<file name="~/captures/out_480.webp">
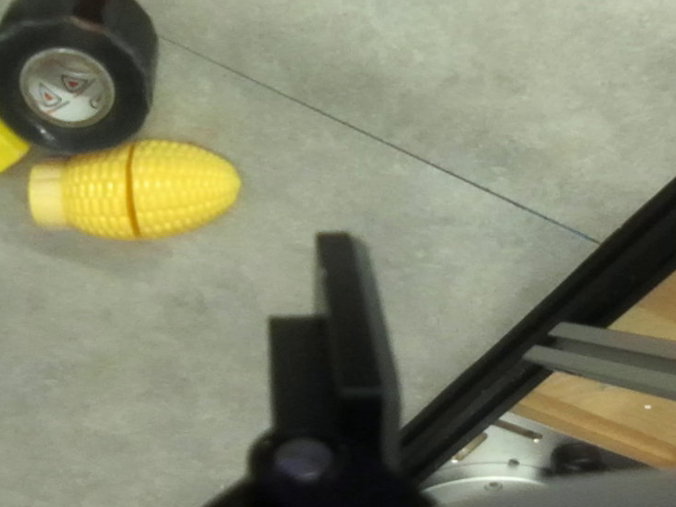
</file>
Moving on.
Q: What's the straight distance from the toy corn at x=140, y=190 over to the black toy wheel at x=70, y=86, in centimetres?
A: 4.8 cm
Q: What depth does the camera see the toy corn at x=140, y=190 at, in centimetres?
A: 36.4 cm
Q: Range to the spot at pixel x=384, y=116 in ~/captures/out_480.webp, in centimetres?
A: 38.2 cm
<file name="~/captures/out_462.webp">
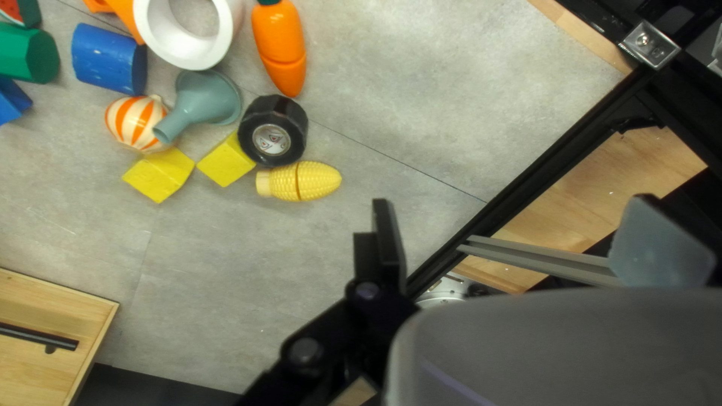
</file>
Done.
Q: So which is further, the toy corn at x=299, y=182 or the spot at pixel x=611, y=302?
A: the toy corn at x=299, y=182
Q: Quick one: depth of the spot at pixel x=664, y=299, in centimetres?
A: 8.0 cm
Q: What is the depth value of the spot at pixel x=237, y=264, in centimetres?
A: 51.0 cm
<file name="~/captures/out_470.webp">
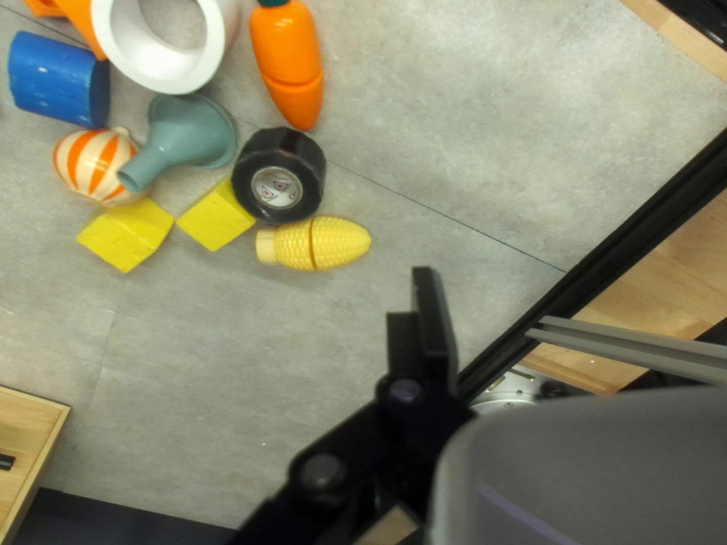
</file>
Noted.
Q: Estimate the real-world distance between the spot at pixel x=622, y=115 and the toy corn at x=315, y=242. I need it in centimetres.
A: 20.7 cm
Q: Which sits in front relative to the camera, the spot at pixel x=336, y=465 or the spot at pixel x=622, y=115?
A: the spot at pixel x=336, y=465
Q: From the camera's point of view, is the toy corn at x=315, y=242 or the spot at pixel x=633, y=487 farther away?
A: the toy corn at x=315, y=242
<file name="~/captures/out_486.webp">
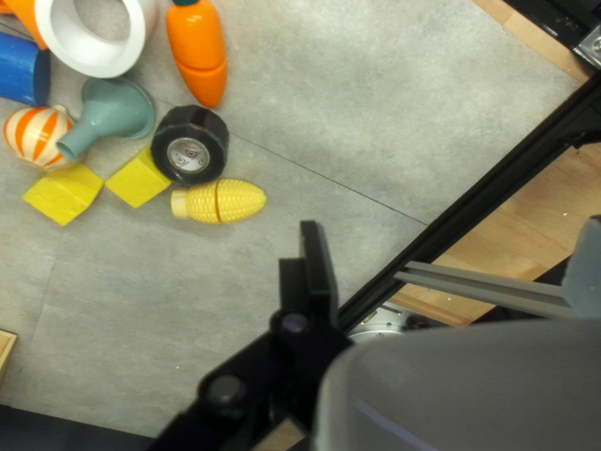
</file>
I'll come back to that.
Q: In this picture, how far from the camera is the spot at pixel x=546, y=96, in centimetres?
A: 33.7 cm
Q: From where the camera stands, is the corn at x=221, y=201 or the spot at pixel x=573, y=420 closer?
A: the spot at pixel x=573, y=420
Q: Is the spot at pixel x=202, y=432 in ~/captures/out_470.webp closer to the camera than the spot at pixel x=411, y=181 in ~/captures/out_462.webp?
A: no
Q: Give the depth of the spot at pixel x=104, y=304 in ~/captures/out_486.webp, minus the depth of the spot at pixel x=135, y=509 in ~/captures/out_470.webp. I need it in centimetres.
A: -22.5 cm
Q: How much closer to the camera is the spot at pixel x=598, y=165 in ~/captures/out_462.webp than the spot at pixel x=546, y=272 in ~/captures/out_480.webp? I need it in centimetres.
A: 6.0 cm
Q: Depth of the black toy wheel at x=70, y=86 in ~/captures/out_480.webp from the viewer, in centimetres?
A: 33.6 cm
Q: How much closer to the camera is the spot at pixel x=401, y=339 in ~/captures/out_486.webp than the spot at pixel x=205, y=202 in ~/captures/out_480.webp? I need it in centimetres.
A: 29.1 cm
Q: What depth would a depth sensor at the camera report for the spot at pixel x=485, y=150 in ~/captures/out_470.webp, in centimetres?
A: 34.4 cm
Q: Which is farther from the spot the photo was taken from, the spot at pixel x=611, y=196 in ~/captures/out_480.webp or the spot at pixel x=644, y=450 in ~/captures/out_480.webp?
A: the spot at pixel x=644, y=450 in ~/captures/out_480.webp
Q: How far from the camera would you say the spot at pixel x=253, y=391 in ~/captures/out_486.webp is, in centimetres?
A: 9.5 cm
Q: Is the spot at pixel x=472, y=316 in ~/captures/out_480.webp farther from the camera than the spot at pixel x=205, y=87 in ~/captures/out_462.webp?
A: yes
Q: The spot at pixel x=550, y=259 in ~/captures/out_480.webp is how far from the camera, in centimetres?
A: 43.5 cm
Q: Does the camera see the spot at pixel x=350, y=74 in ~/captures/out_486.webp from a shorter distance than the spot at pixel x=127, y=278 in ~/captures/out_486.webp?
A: yes
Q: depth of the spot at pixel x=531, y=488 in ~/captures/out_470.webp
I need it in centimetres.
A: 6.9 cm
